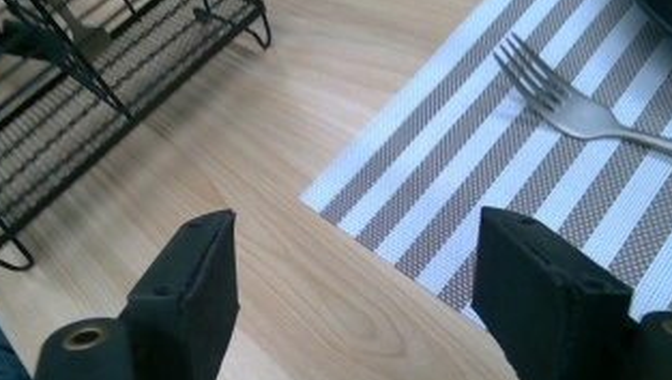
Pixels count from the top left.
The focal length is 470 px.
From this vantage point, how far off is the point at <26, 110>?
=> Around 31.5 cm.
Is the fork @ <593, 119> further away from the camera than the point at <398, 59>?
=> Nope.
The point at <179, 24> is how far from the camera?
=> Around 33.0 cm.
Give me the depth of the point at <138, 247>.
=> Around 23.5 cm.
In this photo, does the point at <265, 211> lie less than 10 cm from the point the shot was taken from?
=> Nope.
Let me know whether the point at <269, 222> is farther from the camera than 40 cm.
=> Nope.
